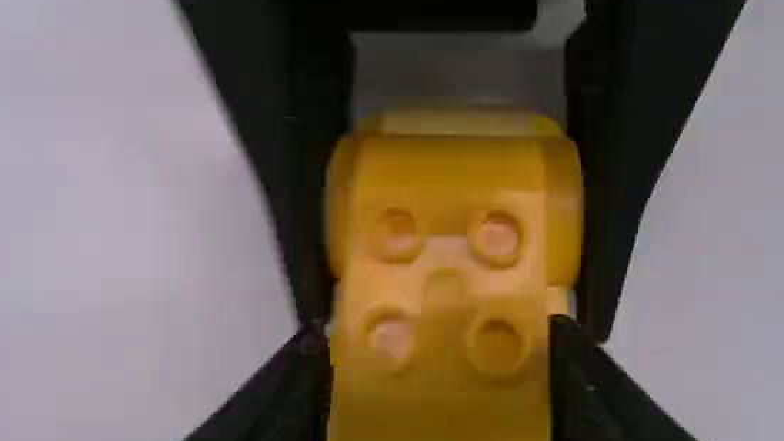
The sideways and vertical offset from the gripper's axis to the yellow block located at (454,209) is 0.3 cm right and 2.3 cm up.
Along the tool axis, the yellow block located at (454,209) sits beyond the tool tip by 1 centimetre.
